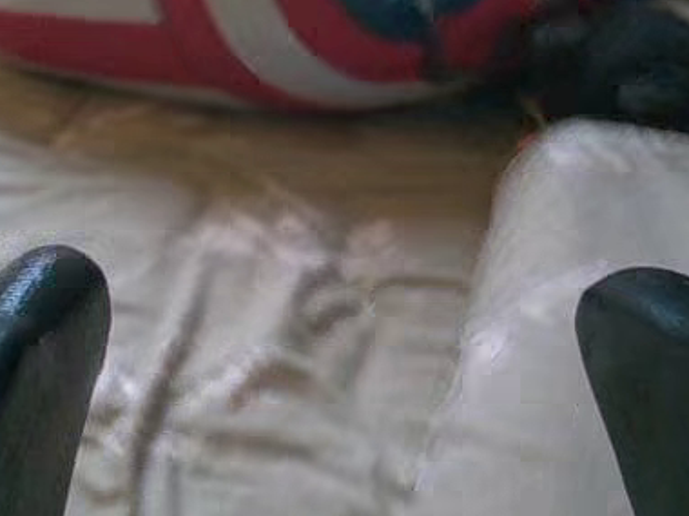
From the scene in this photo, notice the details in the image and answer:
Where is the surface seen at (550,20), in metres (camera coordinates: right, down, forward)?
(0.167, -0.193, 0.607)

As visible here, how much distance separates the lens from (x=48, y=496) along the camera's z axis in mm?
77

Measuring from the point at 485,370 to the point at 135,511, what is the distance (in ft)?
0.62

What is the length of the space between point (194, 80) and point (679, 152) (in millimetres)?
378

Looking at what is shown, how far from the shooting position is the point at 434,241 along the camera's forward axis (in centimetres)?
56.4

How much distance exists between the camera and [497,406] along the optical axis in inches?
13.67

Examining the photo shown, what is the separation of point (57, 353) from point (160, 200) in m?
0.49

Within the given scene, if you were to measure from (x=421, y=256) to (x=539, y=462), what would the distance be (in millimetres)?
257

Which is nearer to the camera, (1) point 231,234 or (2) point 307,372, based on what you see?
(2) point 307,372

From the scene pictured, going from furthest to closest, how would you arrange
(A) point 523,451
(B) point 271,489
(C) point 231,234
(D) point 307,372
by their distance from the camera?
(C) point 231,234 → (D) point 307,372 → (B) point 271,489 → (A) point 523,451

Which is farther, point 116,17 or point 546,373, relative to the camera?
point 116,17

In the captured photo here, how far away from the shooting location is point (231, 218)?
0.55 metres

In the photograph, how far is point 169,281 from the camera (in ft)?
1.60

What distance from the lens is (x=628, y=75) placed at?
1.861ft

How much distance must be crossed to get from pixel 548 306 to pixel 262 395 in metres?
0.17

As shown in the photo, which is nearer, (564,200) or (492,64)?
(564,200)

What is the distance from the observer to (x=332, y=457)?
40.1 cm

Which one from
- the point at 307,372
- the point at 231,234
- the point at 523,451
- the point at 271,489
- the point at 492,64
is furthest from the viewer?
the point at 492,64

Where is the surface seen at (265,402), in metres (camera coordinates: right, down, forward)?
(-0.046, 0.084, 0.421)

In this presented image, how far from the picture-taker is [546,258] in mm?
441

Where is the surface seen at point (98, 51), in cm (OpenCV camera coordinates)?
(-20.7, -17.3, 60.1)

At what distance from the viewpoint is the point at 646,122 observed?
0.57 metres
